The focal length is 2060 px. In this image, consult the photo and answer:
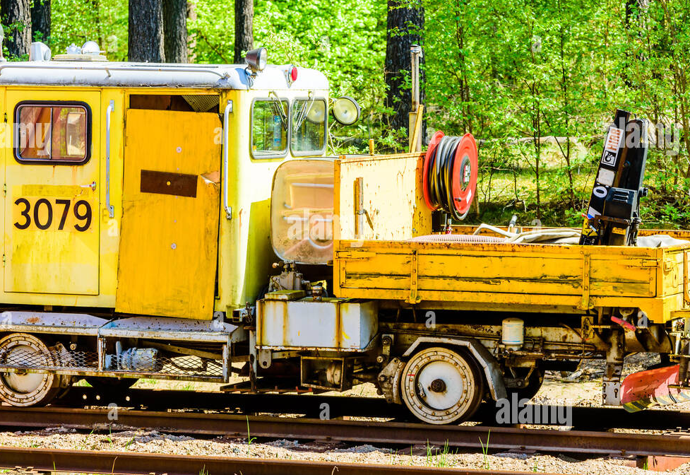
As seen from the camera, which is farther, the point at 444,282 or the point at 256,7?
the point at 256,7

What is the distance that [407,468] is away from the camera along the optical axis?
1480 cm

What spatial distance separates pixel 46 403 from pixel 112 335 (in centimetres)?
135

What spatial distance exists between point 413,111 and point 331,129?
11681 mm

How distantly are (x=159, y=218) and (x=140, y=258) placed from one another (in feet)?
1.28

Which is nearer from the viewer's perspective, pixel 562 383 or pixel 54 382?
pixel 54 382

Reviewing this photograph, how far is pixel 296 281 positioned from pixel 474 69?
10.9m

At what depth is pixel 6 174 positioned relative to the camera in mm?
18277

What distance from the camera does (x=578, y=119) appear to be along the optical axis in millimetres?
27426

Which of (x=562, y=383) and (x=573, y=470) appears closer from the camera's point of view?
(x=573, y=470)

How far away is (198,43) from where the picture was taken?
4462cm

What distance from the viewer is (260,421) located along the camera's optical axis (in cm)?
1776

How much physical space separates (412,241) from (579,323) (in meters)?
1.63

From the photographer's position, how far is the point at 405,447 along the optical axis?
16.9 m

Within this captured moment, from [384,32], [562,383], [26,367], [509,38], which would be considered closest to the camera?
[26,367]

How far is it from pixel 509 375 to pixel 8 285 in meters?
4.56

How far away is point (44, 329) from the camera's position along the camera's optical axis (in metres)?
18.3

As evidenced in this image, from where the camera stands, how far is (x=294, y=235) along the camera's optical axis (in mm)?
18232

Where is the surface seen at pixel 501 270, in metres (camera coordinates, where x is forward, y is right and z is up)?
(16.48, 1.25, -0.26)

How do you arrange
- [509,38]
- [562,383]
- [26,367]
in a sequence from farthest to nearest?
[509,38] > [562,383] > [26,367]

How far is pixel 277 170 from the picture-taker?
18097mm

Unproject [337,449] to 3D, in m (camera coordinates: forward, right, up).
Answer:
(16.89, -0.06, -1.74)

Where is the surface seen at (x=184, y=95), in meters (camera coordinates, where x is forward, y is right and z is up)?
(17.78, -1.39, 1.22)
